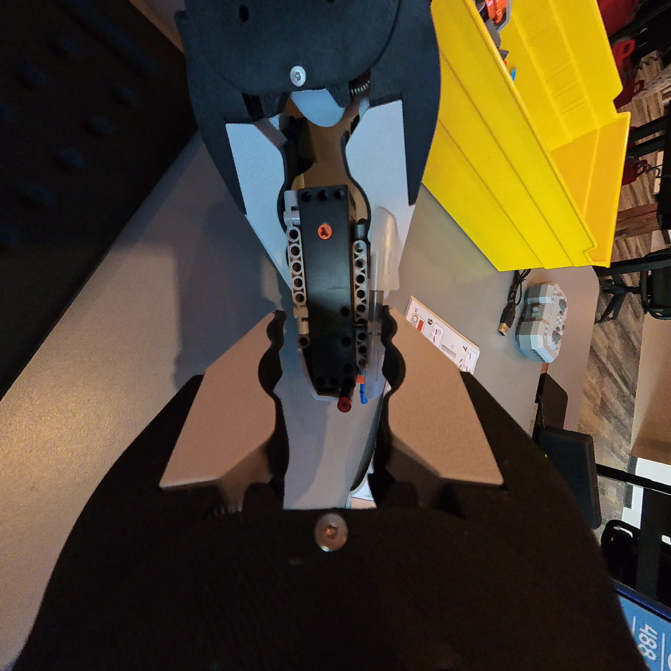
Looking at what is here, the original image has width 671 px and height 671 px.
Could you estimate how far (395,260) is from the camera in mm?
141

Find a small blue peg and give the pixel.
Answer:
(362, 396)

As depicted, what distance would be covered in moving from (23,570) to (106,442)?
0.192 feet

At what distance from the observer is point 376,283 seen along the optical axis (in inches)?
5.56

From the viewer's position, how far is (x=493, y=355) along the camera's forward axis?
0.349 metres

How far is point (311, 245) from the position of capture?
14.1cm

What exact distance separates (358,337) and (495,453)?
95 millimetres

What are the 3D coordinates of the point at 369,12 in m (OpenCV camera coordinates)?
(0.011, -0.102, 0.089)

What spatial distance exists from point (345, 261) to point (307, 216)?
1.11 inches

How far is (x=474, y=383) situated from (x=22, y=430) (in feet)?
0.627

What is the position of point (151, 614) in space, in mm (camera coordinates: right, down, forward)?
(-27, 41, 41)

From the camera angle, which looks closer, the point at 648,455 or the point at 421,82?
the point at 421,82

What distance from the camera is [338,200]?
134mm

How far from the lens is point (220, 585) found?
4.4 cm

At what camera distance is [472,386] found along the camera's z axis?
8.6 centimetres

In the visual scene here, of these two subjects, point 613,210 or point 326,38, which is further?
point 613,210

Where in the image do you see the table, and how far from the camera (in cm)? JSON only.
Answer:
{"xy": [120, 308], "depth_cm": 14.8}

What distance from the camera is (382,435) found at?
0.240 feet

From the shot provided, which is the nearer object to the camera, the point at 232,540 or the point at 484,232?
the point at 232,540
